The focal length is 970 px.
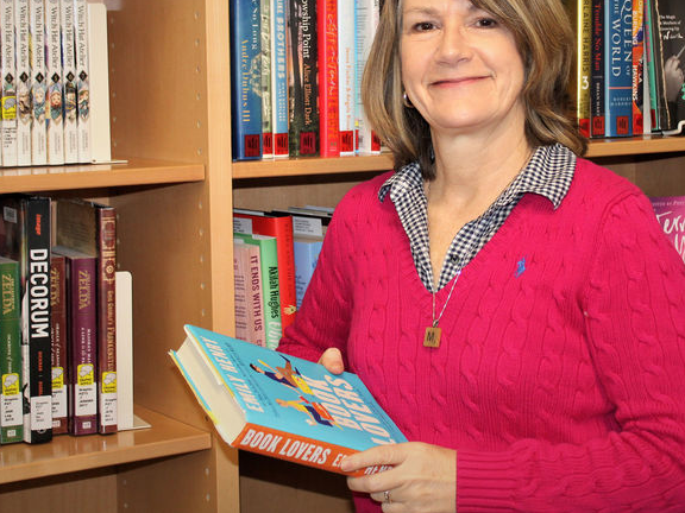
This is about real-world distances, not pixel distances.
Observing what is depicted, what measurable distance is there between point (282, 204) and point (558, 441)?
850 mm

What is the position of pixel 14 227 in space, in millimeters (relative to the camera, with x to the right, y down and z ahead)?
(-460, -41, 1347)

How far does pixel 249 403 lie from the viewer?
3.36 feet

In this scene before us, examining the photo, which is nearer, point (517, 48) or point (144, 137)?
point (517, 48)

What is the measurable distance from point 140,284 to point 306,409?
53 cm

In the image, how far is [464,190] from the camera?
131 cm

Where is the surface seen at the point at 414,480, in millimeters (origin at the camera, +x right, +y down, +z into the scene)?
(83, 259, 1121)

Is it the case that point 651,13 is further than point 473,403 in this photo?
Yes

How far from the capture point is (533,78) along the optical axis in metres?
1.26

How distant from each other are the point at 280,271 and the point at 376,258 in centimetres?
26

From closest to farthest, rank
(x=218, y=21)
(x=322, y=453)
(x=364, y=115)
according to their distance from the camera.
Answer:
(x=322, y=453) < (x=218, y=21) < (x=364, y=115)

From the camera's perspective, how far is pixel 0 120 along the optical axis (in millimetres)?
1336

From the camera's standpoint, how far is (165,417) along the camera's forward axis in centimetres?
148

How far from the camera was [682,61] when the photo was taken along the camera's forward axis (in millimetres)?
1780

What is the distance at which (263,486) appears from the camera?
192 cm

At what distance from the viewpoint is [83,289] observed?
4.45ft

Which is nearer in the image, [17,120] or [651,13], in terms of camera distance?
[17,120]

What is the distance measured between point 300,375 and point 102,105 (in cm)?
52

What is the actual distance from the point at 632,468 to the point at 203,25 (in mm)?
779

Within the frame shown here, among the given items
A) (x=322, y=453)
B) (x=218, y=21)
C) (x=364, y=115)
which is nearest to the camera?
(x=322, y=453)

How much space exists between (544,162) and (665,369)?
1.01ft

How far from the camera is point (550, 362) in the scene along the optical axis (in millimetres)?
1152

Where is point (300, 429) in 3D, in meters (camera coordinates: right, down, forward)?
(-0.05, 0.19, 1.04)
